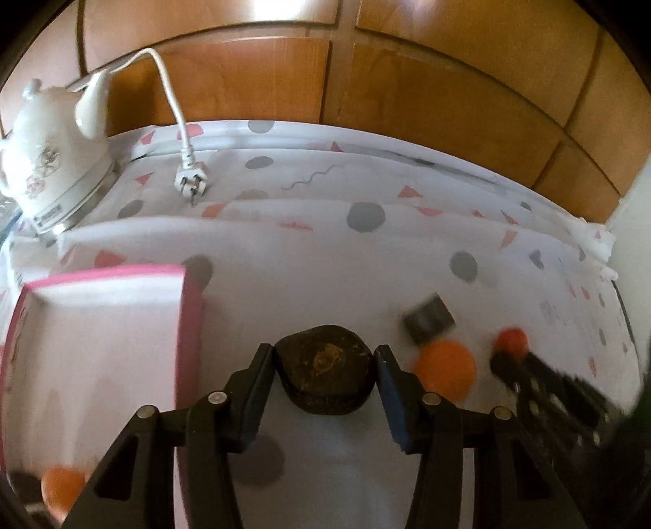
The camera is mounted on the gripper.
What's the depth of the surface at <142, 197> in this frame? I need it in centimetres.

Around 19.5 cm

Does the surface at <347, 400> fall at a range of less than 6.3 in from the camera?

Yes

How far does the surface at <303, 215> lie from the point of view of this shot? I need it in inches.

Around 7.2 in

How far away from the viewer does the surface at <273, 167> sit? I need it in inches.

Around 9.2 in

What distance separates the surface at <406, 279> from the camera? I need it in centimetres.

Around 17.8 cm

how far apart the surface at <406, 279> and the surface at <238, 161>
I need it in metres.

Around 0.210 m

